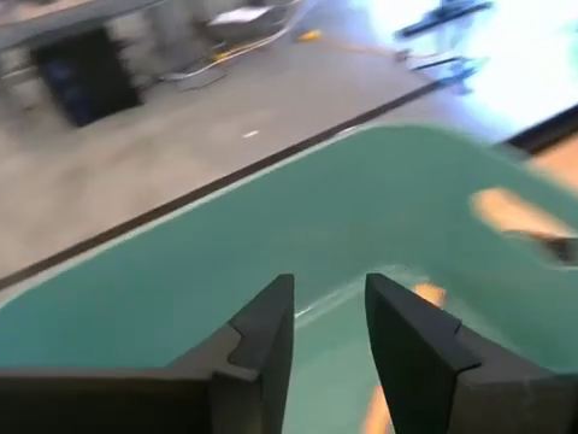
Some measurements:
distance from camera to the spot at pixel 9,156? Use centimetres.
236.5 cm

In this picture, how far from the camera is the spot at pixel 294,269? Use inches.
10.4 in

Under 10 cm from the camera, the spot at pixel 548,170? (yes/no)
no

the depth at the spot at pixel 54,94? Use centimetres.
234.3 cm

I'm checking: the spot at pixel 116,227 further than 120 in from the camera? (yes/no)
no

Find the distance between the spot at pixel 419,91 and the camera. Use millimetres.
2134 mm

